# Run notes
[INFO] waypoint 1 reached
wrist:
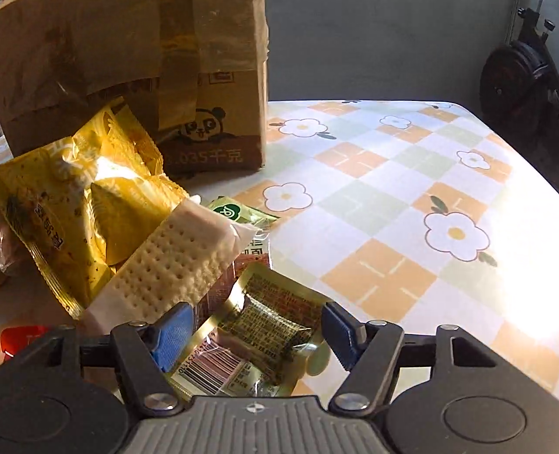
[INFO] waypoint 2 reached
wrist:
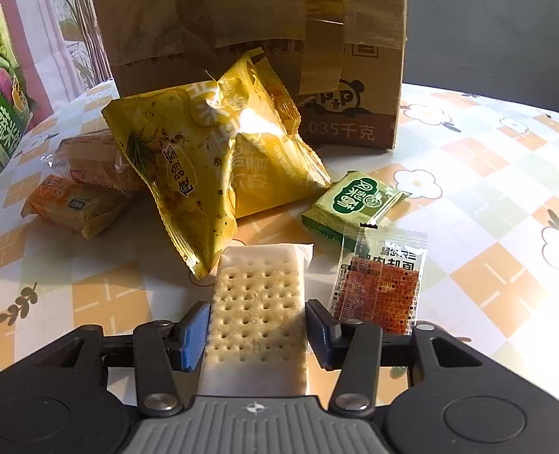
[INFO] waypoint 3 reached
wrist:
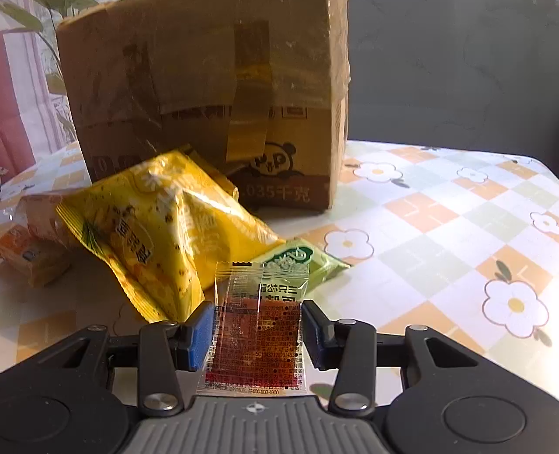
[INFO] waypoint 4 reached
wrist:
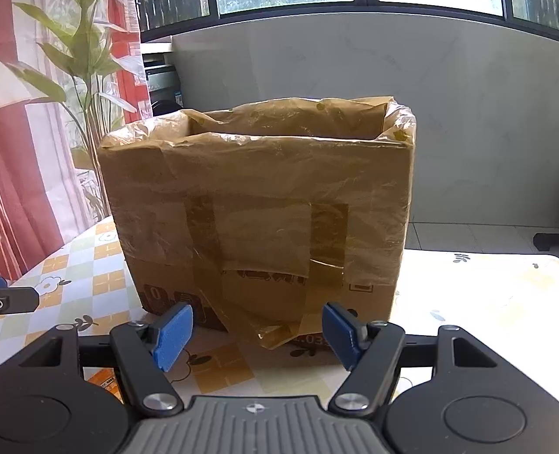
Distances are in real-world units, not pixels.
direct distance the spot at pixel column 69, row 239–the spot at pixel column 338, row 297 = 62 cm
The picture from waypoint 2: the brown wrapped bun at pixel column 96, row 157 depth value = 20 cm
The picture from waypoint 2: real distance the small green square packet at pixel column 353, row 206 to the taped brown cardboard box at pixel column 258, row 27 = 16 cm
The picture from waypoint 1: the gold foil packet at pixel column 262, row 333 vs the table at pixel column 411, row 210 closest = the gold foil packet
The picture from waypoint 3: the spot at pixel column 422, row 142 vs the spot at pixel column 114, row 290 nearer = the spot at pixel column 114, row 290
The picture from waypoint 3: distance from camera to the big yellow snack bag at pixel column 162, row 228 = 18 cm
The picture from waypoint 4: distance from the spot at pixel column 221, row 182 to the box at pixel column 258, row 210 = 4 cm
